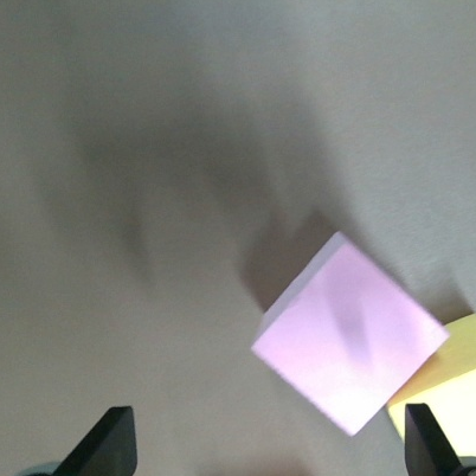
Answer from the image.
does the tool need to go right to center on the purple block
Yes.
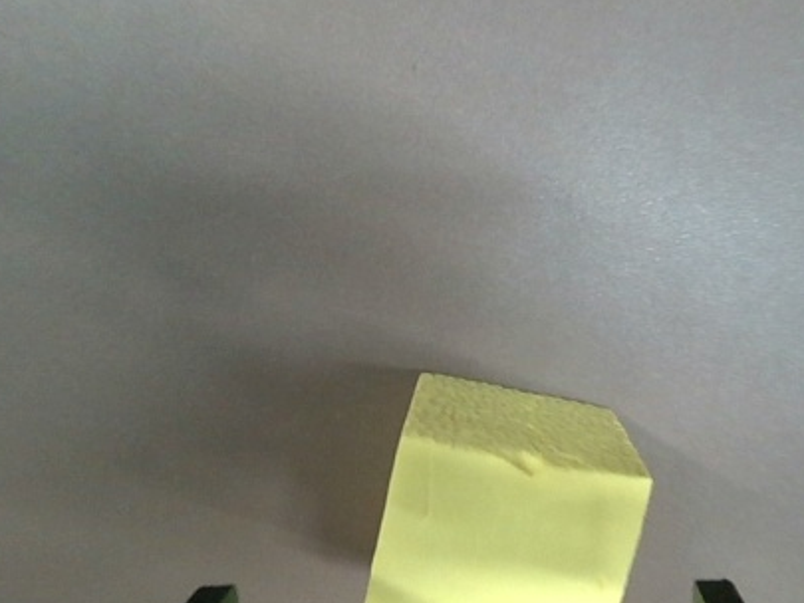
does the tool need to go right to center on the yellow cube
Yes.
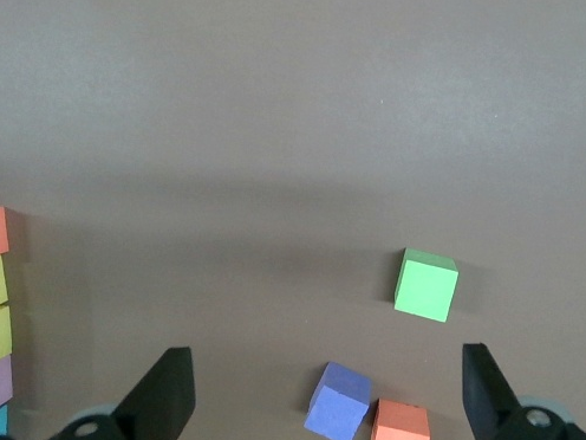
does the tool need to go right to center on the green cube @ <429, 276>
Yes.
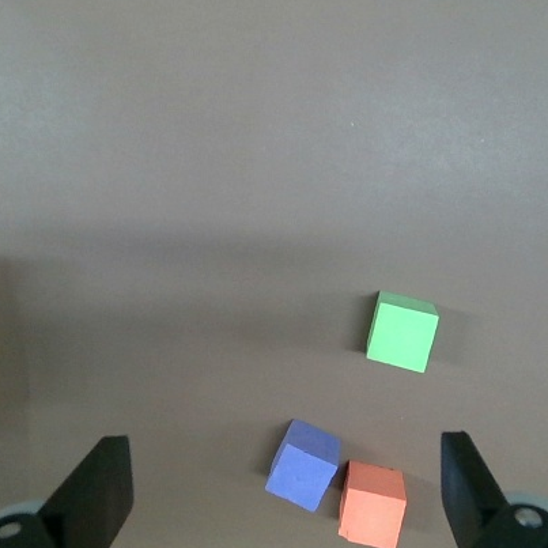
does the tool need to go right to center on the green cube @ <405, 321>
Yes.
